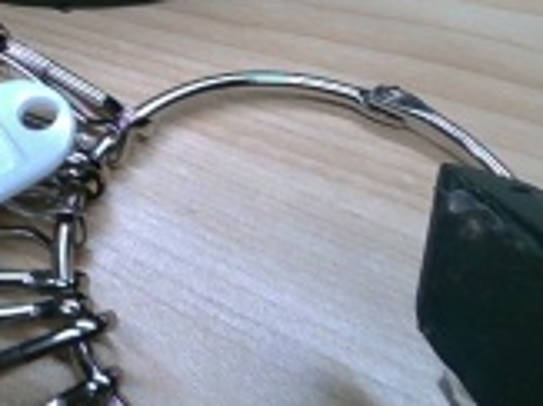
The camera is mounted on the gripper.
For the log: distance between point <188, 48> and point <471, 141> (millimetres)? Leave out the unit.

61

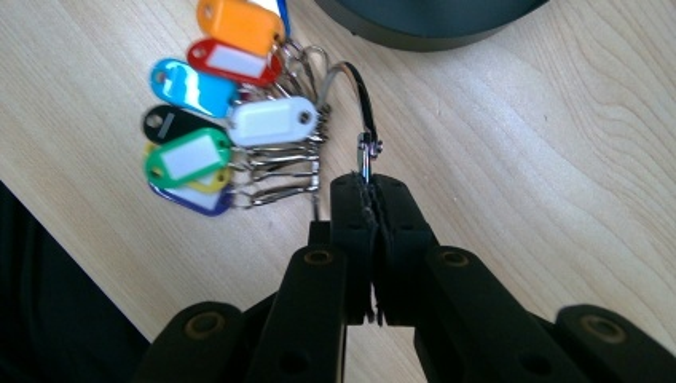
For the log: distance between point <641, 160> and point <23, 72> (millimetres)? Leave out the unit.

336

